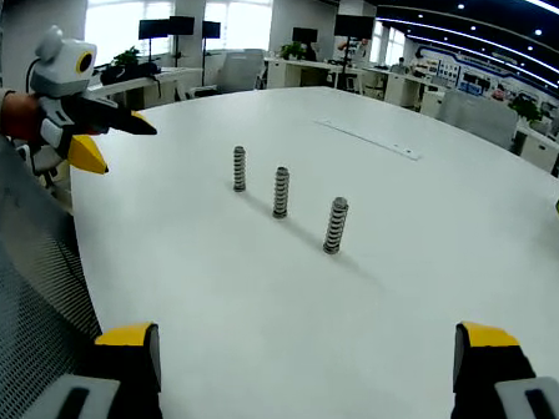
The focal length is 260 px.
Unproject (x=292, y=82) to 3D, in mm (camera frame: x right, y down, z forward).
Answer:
(167, -1960, 3739)

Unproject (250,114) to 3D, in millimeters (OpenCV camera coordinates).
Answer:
(-85, -263, 693)

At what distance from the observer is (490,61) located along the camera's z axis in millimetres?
4376

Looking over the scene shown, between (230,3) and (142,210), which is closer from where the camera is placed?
(142,210)

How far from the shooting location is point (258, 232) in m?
0.283

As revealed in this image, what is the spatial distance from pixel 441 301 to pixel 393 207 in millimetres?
161

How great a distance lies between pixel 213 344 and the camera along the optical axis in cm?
17.3

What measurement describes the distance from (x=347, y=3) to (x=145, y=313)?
6.598 meters

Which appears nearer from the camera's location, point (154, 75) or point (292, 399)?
point (292, 399)

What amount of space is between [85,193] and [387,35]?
7578 mm

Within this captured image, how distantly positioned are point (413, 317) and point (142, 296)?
0.778 ft

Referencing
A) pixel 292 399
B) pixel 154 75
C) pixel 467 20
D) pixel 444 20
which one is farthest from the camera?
pixel 444 20

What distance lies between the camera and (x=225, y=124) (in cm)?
60.6

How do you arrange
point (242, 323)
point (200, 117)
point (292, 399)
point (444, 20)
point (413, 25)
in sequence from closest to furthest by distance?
point (292, 399)
point (242, 323)
point (200, 117)
point (444, 20)
point (413, 25)

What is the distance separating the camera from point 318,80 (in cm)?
397.5

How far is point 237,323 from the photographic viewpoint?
7.49 inches

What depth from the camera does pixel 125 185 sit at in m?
0.354

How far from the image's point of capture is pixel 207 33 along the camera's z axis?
3765 mm

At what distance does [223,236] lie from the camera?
275mm

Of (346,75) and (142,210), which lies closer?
(142,210)

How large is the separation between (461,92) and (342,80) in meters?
2.776

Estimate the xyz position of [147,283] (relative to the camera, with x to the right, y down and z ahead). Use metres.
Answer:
(-0.122, 0.068, 0.214)

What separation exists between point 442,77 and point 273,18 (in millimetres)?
4117
